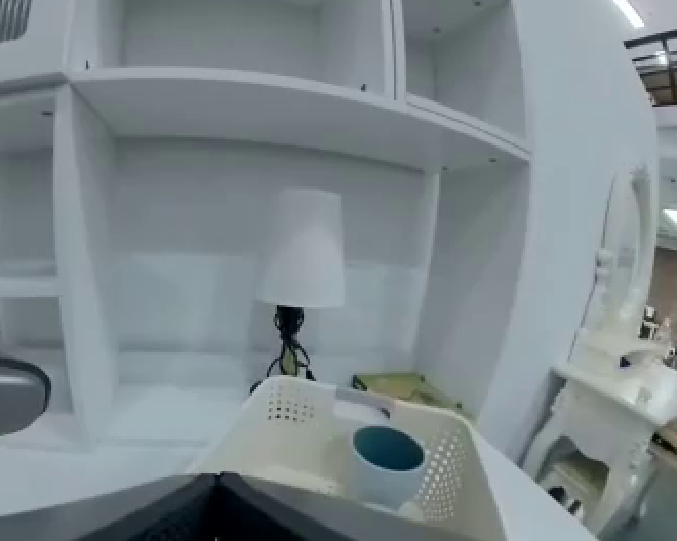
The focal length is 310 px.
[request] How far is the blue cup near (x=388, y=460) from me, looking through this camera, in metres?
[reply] 0.329
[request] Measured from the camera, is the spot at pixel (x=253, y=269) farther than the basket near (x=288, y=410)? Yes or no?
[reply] yes
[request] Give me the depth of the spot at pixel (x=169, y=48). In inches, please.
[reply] 19.1
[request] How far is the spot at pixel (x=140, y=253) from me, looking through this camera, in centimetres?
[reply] 51.6
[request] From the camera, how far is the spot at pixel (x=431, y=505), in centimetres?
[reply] 33.5
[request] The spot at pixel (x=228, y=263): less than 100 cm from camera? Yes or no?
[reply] yes
